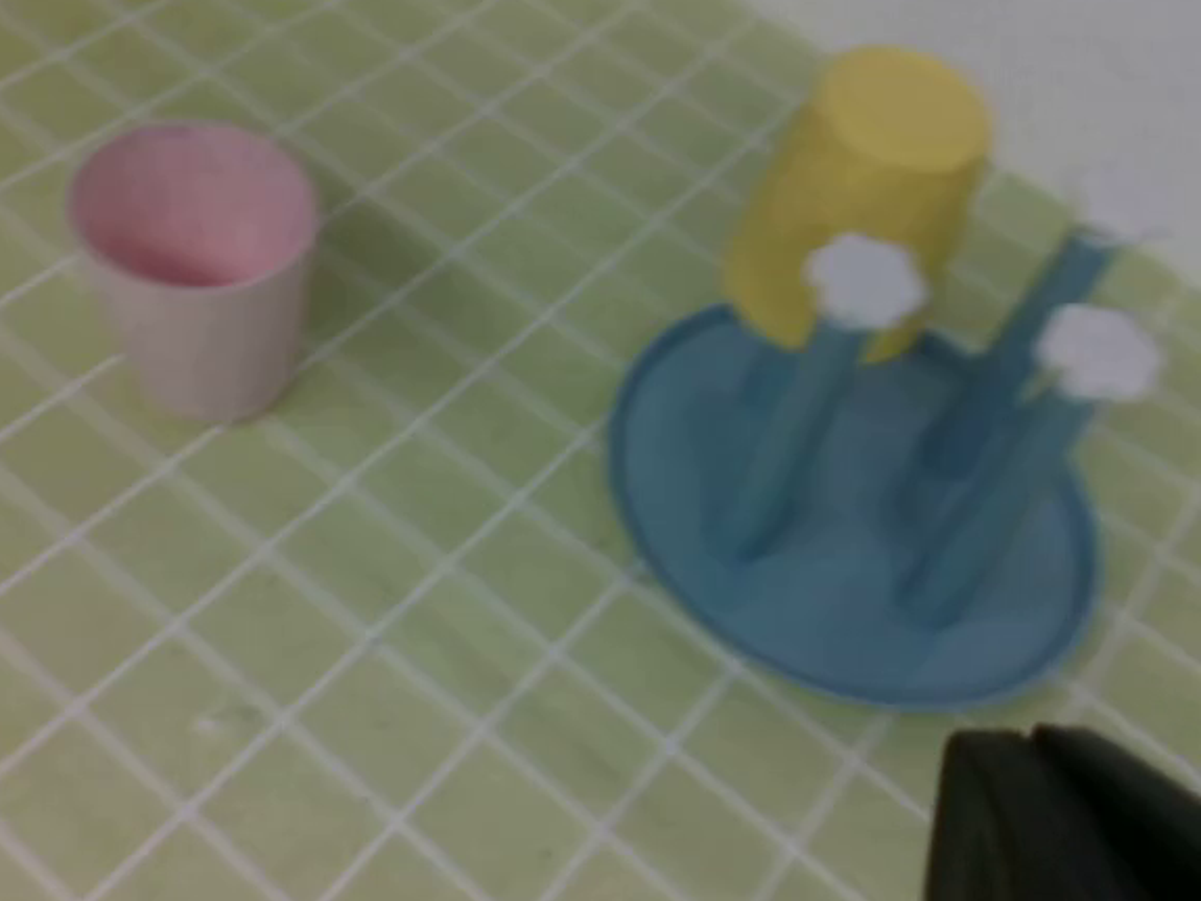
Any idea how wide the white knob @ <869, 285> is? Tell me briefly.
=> That'd be about 3.2 centimetres.
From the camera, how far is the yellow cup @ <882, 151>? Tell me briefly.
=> 39.4 centimetres from the camera.
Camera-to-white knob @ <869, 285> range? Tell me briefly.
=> I'd estimate 35.9 centimetres.
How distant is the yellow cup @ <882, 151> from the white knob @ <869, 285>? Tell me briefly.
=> Best guess: 6.0 centimetres.
